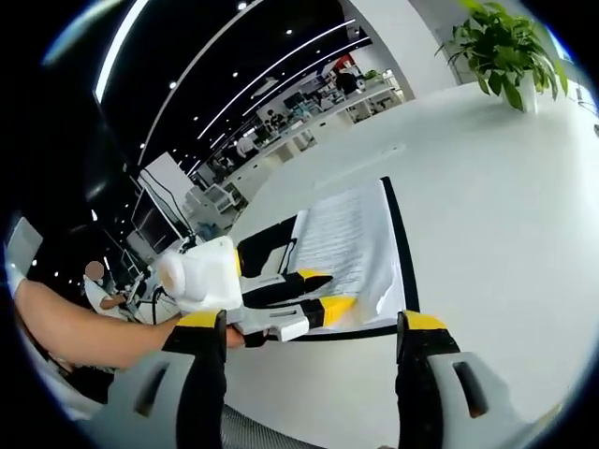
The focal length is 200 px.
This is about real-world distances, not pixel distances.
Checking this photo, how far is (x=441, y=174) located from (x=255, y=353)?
433 millimetres

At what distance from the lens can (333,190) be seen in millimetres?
494

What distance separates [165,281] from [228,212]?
3540 mm

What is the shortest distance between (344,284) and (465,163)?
311 mm

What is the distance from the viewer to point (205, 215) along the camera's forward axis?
3562mm

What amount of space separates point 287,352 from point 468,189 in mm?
353

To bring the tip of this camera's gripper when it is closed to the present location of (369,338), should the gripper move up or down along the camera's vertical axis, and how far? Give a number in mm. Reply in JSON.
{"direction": "down", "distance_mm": 55}

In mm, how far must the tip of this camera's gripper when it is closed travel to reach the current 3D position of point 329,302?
84

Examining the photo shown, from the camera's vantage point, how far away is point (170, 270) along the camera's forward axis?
11.9 cm

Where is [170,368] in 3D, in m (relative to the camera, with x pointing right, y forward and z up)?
(-0.071, 0.064, -0.072)

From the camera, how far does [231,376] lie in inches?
9.13

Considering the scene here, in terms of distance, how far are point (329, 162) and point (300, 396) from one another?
68.1cm

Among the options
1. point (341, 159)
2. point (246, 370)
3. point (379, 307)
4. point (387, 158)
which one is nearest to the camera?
point (379, 307)

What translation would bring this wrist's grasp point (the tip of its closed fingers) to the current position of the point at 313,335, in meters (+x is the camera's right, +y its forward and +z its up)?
(0.003, 0.098, -0.073)

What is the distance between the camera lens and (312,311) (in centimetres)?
18.6

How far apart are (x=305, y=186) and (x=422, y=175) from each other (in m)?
0.40

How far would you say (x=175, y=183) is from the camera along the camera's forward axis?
3705 millimetres

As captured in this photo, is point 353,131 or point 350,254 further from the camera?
point 353,131

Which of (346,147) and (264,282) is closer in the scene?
(264,282)

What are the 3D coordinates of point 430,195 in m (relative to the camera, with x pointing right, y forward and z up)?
(0.200, 0.273, 0.055)

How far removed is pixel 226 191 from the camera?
312.1cm

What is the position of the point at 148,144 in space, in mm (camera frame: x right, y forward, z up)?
(-3314, 2826, 1758)

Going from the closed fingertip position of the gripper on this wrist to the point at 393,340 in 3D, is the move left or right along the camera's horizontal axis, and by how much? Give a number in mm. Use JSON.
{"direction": "right", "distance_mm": 83}

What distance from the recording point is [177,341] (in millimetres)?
89

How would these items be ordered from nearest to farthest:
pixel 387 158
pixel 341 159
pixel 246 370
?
pixel 246 370 → pixel 387 158 → pixel 341 159

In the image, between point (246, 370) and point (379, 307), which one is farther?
point (246, 370)

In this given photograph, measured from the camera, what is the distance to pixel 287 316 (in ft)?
0.59
